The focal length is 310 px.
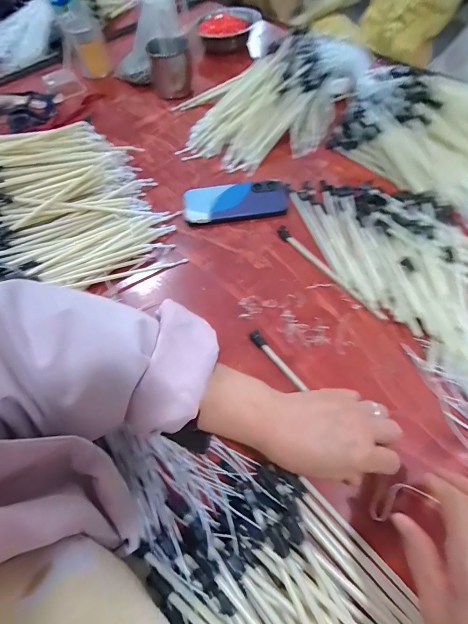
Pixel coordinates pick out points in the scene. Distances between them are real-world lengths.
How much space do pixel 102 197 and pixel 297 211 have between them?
12.16 inches

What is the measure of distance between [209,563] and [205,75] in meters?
1.005

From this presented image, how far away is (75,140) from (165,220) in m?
0.190

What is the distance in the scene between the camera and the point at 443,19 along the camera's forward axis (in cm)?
113.9

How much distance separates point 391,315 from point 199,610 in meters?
0.350

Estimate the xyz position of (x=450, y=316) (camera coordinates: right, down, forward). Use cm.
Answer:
(25.8, 0.5, 36.5)

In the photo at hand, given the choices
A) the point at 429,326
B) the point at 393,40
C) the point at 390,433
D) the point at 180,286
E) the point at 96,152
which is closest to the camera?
the point at 390,433

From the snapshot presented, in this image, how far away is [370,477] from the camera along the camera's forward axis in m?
0.304

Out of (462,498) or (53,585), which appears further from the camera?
(462,498)

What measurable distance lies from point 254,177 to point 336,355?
355 millimetres

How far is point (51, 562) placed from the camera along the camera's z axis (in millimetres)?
166

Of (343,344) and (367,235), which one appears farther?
(367,235)

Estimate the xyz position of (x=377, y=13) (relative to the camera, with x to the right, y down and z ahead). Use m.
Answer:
(0.629, -1.305, 1.341)

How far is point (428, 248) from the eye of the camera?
0.401 m

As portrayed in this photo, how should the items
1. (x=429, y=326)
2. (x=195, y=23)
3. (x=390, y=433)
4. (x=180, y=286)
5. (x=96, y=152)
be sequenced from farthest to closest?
(x=195, y=23)
(x=96, y=152)
(x=180, y=286)
(x=429, y=326)
(x=390, y=433)

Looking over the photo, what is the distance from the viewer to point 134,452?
0.321 m

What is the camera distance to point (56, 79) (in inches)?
27.70

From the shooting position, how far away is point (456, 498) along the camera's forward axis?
0.710 feet

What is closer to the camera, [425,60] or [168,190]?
[168,190]

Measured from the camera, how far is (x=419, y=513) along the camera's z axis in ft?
0.933

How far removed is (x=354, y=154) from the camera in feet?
1.824

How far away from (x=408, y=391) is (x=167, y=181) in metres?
0.501

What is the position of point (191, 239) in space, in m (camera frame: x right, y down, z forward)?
(-0.066, -0.114, 0.479)
